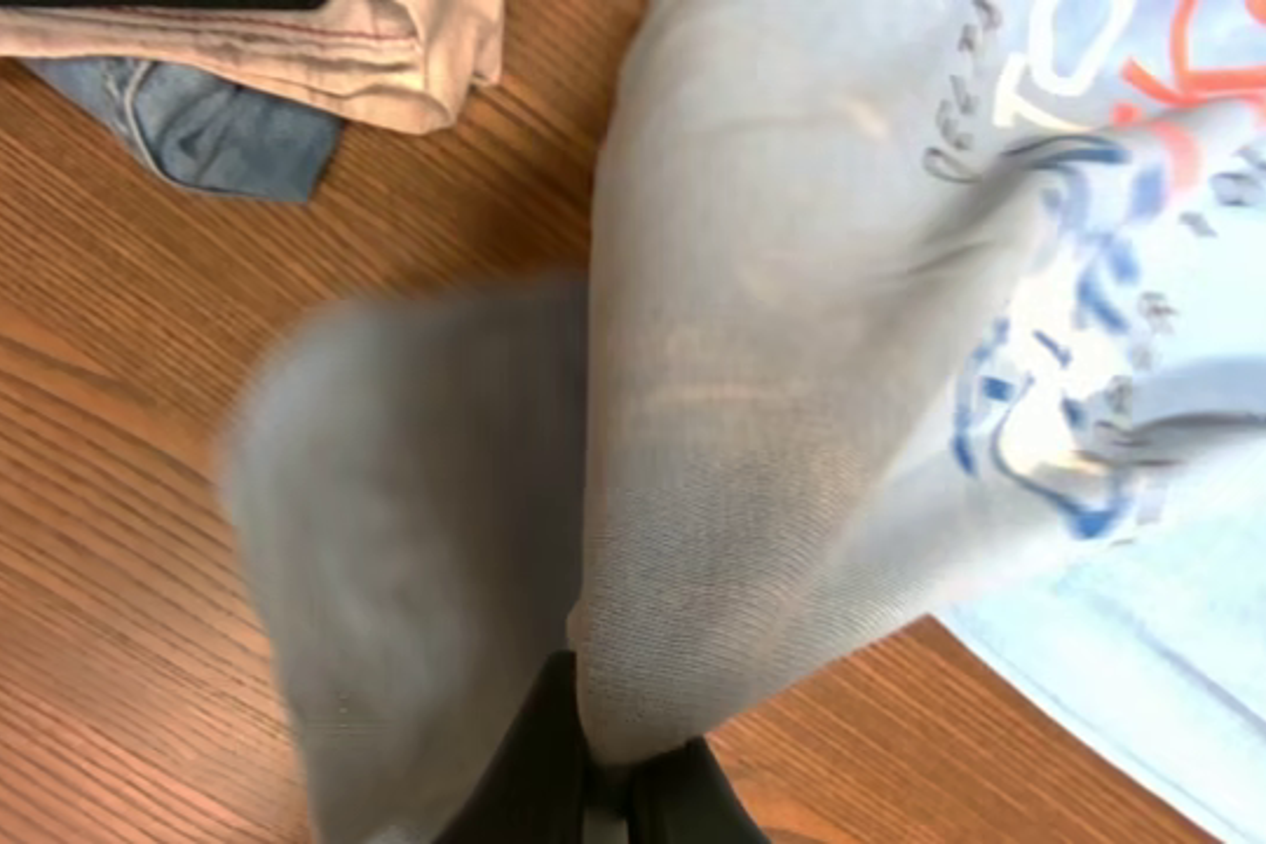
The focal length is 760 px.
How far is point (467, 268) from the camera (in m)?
0.263
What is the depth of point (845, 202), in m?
0.244
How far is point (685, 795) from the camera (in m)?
0.061
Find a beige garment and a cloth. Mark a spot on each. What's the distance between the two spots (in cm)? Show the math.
Beige garment: pixel (380, 59), depth ≈ 20.0 cm
Cloth: pixel (235, 141), depth ≈ 22.5 cm
Difference across the image ≈ 5.2 cm
Depth difference = 22.5 − 20.0 = 2.5 cm
Straight-line distance = √(difference across the image² + depth difference²) = √(5.2² + 2.5²) = 5.8 cm
